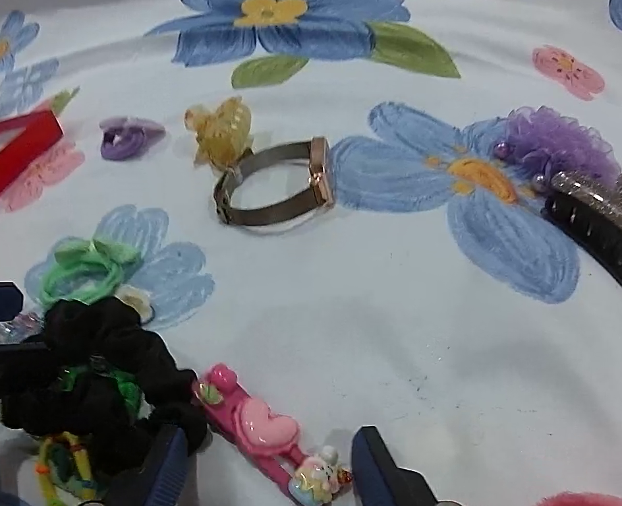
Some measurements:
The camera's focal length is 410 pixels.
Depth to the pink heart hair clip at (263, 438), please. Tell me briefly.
Somewhere near 115 mm.
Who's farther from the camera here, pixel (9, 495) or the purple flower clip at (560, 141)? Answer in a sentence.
The purple flower clip at (560, 141) lies farther out.
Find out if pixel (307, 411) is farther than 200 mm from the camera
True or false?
false
